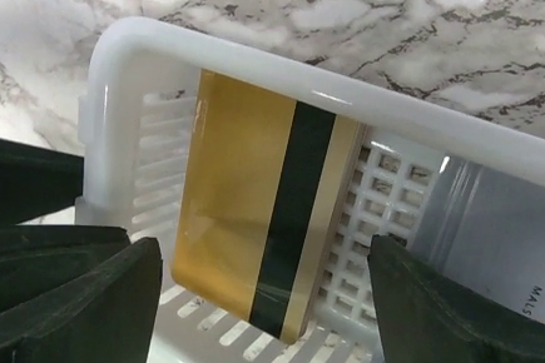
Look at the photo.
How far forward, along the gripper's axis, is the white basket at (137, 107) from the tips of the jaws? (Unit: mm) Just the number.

31

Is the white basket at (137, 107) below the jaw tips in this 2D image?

no

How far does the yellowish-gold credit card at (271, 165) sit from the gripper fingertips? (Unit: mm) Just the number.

25

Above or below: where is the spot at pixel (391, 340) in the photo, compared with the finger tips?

below

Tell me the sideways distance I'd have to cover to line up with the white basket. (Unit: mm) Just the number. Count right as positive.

-37

